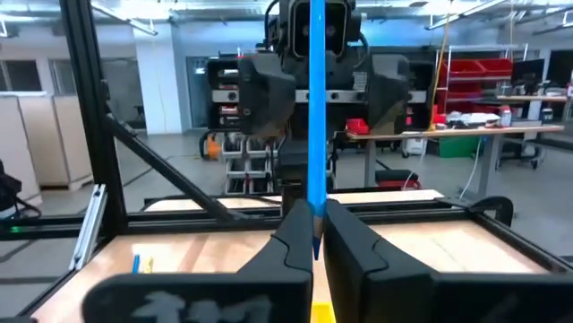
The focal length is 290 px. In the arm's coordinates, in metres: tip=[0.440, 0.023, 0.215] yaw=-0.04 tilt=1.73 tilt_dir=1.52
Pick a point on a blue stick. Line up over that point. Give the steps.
Blue stick: at (317, 73)
Going straight down, the gripper lands at: (315, 211)
Offset right in the picture: about 0.003 m
Offset up in the picture: about 0.014 m
Picture right, in the arm's axes = (cos(yaw), sin(yaw)) = (cos(-0.04), sin(-0.04)) = (0.999, -0.040)
Picture up, in the arm's axes = (-sin(yaw), cos(yaw)) = (0.040, 0.999)
Move = offset right * picture right + offset up * picture up = 0.003 * (0.999, -0.040) + 0.014 * (0.040, 0.999) = (0.004, 0.014) m
Target = tip + move = (0.440, 0.023) + (0.004, 0.014) = (0.444, 0.037) m
Distance to move = sqrt(0.004^2 + 0.014^2) = 0.015 m
Lined up already (within 0.02 m)? 0.015 < 0.02, so yes
